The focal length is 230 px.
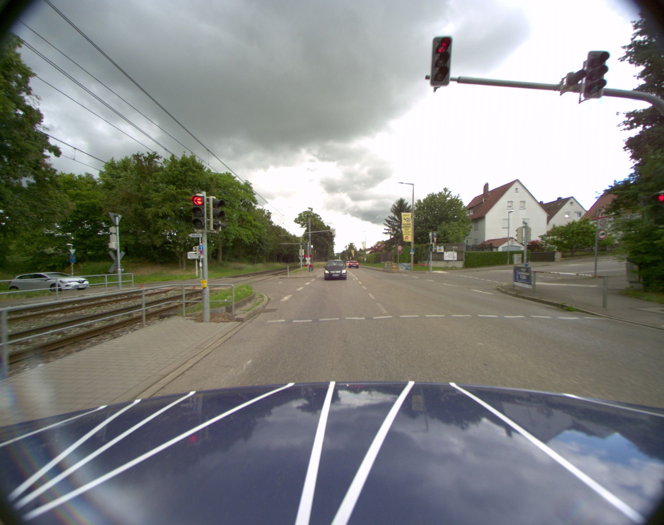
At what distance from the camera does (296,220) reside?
56717 millimetres

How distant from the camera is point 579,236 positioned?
26.2 m

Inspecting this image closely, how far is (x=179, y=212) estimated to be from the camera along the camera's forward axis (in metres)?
26.1

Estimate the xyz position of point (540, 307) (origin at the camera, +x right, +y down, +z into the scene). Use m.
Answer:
(7.06, 1.44, 7.95)

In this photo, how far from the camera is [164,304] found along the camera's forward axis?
9.87 metres

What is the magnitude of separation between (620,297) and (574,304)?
9.16 ft

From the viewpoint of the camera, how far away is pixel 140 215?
27.7m

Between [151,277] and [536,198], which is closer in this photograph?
[151,277]

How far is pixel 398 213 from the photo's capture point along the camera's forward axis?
169ft

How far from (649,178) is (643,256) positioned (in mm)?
2611

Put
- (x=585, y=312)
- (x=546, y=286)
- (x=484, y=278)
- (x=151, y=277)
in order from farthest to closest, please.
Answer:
1. (x=151, y=277)
2. (x=484, y=278)
3. (x=546, y=286)
4. (x=585, y=312)

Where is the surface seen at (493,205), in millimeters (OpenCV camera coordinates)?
(24722, -9277, 36120)

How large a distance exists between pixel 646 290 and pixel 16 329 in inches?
811

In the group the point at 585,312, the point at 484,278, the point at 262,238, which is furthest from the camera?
the point at 262,238

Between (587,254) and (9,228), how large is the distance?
1992 inches

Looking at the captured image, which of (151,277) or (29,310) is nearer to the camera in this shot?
(29,310)

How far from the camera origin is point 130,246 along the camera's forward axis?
101 feet

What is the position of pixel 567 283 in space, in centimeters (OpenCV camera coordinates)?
(1286, 102, 1279)

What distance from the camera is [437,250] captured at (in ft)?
94.8

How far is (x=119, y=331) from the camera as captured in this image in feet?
19.5

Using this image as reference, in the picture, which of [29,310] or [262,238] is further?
[262,238]

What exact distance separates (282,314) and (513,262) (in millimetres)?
29094

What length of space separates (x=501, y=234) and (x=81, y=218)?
55216 mm
